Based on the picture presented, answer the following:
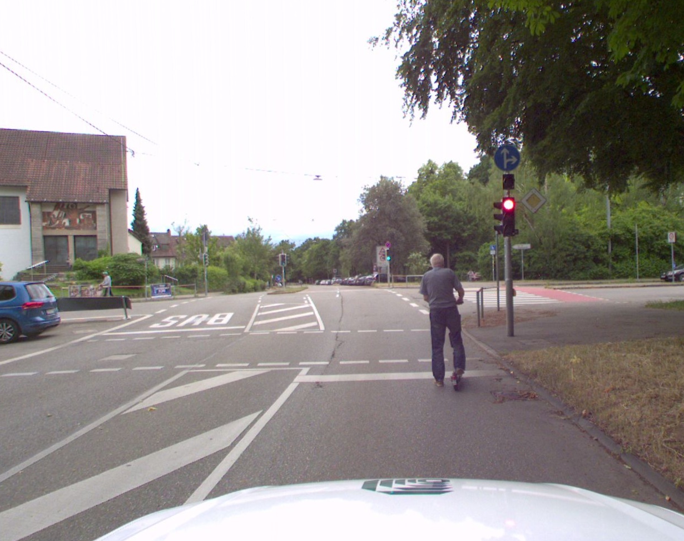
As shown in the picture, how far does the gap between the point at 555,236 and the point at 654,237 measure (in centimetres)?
816

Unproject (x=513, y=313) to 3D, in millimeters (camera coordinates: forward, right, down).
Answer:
(17545, 5802, 1413)

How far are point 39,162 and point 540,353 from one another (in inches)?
1940

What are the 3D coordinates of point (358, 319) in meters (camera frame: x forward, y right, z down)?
(17.02, 0.61, 1.54)

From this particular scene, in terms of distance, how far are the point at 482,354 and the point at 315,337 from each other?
4544 millimetres

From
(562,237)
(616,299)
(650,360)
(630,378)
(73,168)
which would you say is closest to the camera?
(630,378)

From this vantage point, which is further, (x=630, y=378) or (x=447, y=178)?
(x=447, y=178)

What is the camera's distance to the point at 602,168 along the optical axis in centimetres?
1518

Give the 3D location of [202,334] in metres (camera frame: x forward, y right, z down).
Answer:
(14.62, -3.56, 1.65)

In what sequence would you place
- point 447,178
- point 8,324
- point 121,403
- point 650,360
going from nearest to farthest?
point 650,360 → point 121,403 → point 8,324 → point 447,178

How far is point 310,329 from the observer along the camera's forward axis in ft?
48.7

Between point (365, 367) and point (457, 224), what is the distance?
176 ft

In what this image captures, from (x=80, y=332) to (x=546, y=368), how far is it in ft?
47.3

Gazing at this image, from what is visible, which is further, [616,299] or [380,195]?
[380,195]

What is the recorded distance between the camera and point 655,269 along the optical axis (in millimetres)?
39950

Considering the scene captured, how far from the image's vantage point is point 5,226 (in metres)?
45.2

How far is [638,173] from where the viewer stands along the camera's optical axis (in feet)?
57.7

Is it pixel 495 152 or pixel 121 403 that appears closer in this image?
pixel 121 403

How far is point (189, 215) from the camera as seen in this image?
8115 centimetres

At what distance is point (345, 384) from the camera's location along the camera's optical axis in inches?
296

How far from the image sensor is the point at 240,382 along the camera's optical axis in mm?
7931

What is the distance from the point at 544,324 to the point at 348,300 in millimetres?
12905

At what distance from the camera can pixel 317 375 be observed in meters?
8.29
